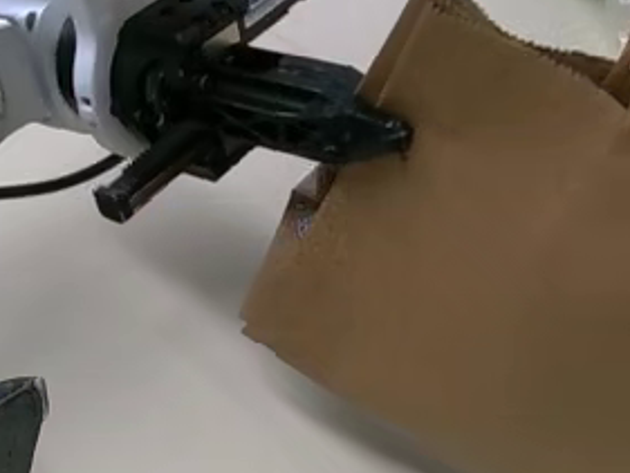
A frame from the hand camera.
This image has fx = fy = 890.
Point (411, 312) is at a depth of 12 in.
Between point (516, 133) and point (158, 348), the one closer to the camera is point (516, 133).
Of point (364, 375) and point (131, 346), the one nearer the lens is point (364, 375).
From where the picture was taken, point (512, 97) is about 11 in away.
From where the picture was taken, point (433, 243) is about 12 in away.
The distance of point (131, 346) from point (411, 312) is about 6 in.
